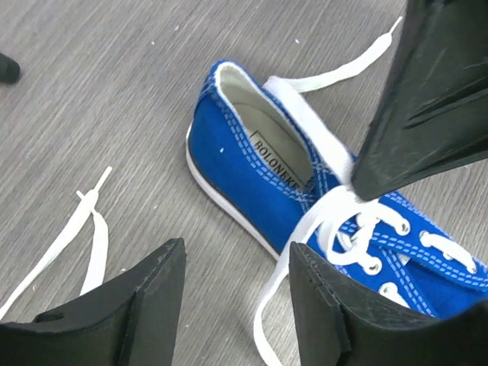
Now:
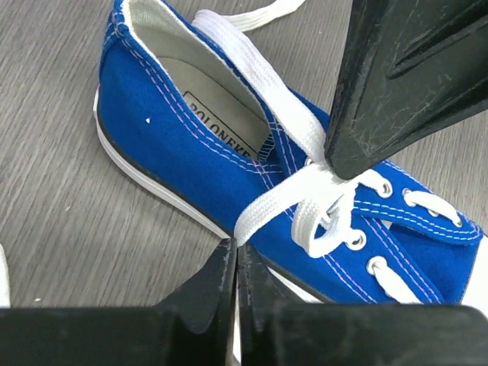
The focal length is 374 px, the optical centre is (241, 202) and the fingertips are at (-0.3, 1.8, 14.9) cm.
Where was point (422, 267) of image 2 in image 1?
[433, 301]
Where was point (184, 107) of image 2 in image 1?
[248, 144]
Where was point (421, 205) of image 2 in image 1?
[436, 248]
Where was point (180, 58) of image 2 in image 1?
[256, 107]
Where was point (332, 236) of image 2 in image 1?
[349, 257]
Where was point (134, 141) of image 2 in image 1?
[210, 164]
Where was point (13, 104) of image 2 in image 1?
[131, 127]
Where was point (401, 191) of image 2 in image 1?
[418, 232]
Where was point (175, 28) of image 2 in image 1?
[250, 88]
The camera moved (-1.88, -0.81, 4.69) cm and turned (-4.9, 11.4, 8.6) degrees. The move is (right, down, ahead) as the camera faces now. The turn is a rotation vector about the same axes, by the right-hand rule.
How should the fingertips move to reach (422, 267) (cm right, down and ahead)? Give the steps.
Match in image 1: (433, 301)
Lens distortion: small
With the camera's turn undone = (433, 301) rotated by (4.9, -11.4, -8.6) degrees = (354, 240)
Parallax in x = 354 - 422 = -68 px
Pixels from centre = 354 - 241 = 113 px
Depth = (focal length * move right - pixels from centre * move ahead) / parallax = (374 * (-1.88) - 113 * 4.69) / (-68) = (-703.12 - 529.97) / (-68) = -1233.09 / (-68) = 18.1 cm
Right of the camera = (x - centre x) * depth / focal length = (422 - 241) * 18.1 / 374 = 8.8 cm
Down from the camera = (y - centre y) * depth / focal length = (267 - 202) * 18.1 / 374 = 3.1 cm
Offset = (right, down, depth) - fingertips = (8.8, 3.1, 18.1) - (-0.3, 1.8, 14.9) = (9.1, 1.3, 3.2) cm
Between the fingers? no
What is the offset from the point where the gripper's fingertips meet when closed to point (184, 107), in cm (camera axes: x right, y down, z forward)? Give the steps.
Match in image 1: (248, 144)
Lens distortion: small
With the camera's turn undone = (248, 144) rotated by (4.9, -11.4, -8.6) degrees = (161, 115)
Parallax in x = 161 - 184 = -23 px
Pixels from centre = 161 - 241 = -80 px
Depth = (focal length * move right - pixels from centre * move ahead) / parallax = (374 * (-1.88) - (-80) * 4.69) / (-23) = (-703.12 - (-375.2)) / (-23) = -327.92 / (-23) = 14.3 cm
Right of the camera = (x - centre x) * depth / focal length = (184 - 241) * 14.3 / 374 = -2.2 cm
Down from the camera = (y - centre y) * depth / focal length = (107 - 202) * 14.3 / 374 = -3.6 cm
Offset = (right, down, depth) - fingertips = (-2.2, -3.6, 14.3) - (-0.3, 1.8, 14.9) = (-1.9, -5.4, -0.6) cm
Between the fingers? no
